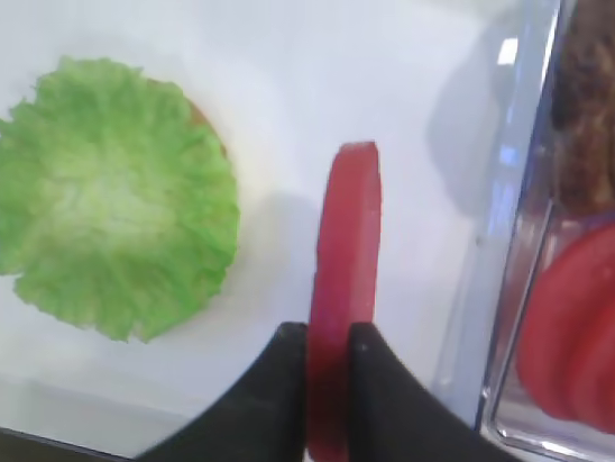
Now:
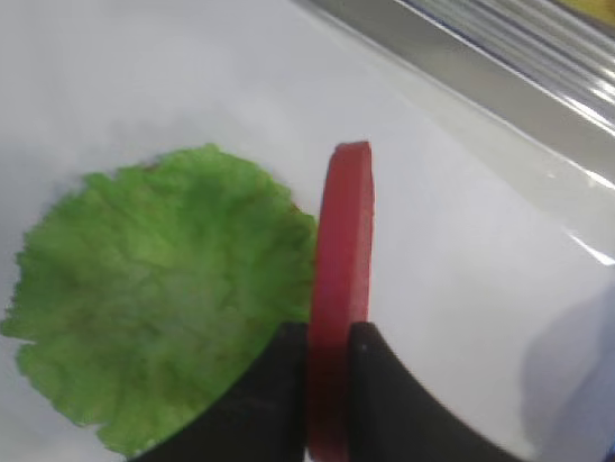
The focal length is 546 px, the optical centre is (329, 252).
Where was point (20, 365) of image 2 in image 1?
[21, 296]
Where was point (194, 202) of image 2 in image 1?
[80, 113]
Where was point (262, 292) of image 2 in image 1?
[166, 167]
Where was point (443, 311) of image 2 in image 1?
[340, 124]
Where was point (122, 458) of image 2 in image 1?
[138, 347]
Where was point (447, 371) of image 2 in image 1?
hidden
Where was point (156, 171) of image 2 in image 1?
[39, 99]
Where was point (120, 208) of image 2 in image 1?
[29, 142]
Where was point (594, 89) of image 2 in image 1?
out of view
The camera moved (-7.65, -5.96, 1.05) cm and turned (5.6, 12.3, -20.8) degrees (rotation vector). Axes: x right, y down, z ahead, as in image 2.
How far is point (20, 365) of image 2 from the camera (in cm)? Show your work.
Match in image 1: (21, 296)
Lens distortion: small
With the camera's turn undone = (21, 296) rotated by (-5.6, -12.3, 20.8) degrees = (-162, 205)
Disparity in x = -162 - 20 = -182 px
Pixels from centre = -162 - 329 = -491 px
Depth = (focal length * move right - pixels from centre * move ahead) / disparity = (546 * (-7.65) - (-491) * 1.05) / (-182) = (-4176.9 - (-515.55)) / (-182) = -3661.35 / (-182) = 20.1 cm
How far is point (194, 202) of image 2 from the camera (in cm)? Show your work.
Match in image 1: (80, 113)
Lens distortion: small
With the camera's turn undone = (80, 113) rotated by (-5.6, -12.3, 20.8) degrees = (0, 47)
Disparity in x = 0 - 194 = -194 px
Pixels from centre = 0 - 329 = -329 px
Depth = (focal length * move right - pixels from centre * move ahead) / disparity = (546 * (-7.65) - (-329) * 1.05) / (-194) = (-4176.9 - (-345.45)) / (-194) = -3831.45 / (-194) = 19.7 cm
